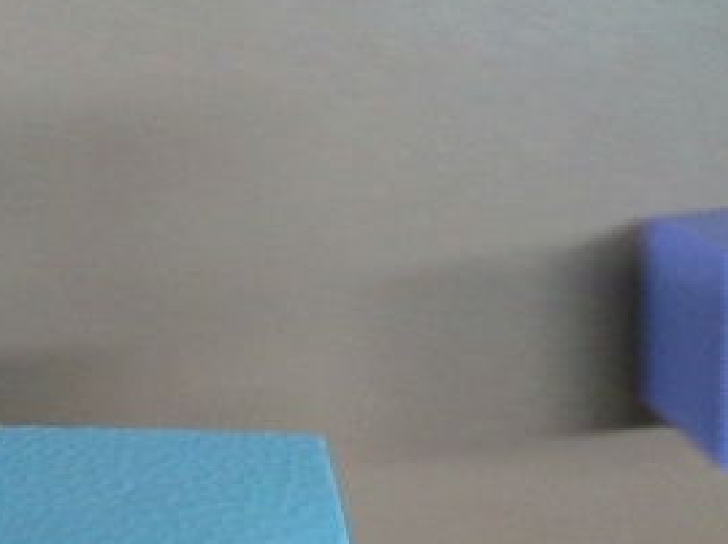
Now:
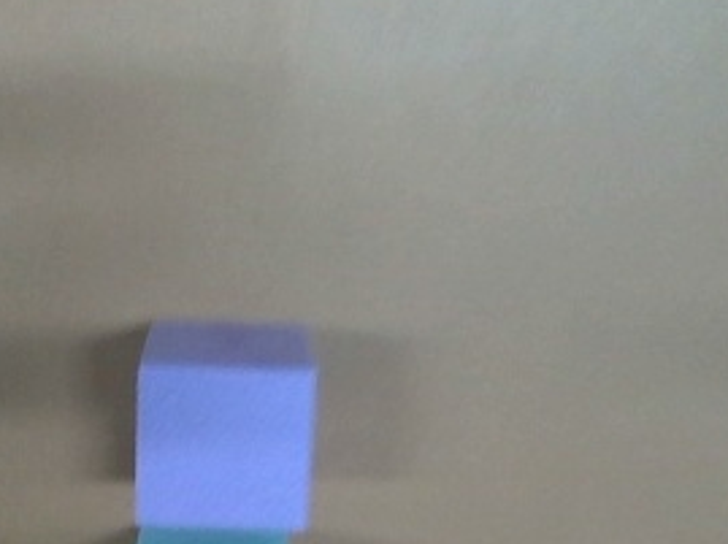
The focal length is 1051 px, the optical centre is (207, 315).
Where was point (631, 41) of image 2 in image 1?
out of view
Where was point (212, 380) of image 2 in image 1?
out of view
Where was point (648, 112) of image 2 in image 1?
out of view
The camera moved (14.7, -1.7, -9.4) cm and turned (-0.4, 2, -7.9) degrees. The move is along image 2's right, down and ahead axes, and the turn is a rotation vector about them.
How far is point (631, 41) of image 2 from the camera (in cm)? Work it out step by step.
In image 1: out of view, so can't triangulate
Depth ≈ 38.4 cm
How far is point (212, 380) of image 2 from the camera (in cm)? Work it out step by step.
In image 1: out of view, so can't triangulate
Depth ≈ 36.2 cm
